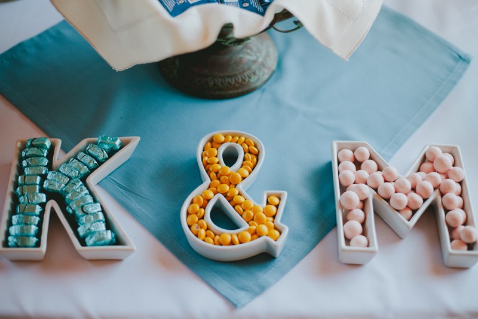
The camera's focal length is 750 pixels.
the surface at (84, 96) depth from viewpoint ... 100.5cm
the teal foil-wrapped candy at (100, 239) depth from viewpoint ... 82.8cm
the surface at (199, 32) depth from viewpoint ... 82.5cm
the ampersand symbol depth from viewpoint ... 87.6cm
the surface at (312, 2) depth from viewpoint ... 84.3cm
